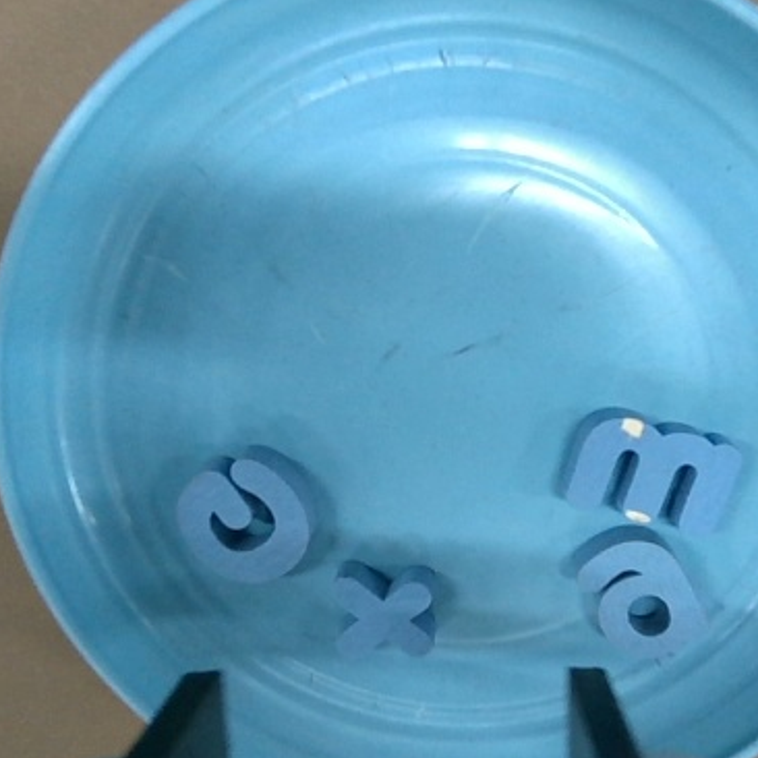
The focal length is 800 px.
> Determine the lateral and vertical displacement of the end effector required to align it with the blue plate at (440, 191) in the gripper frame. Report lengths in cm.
0.9 right and 10.5 up
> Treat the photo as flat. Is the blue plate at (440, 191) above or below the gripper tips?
above
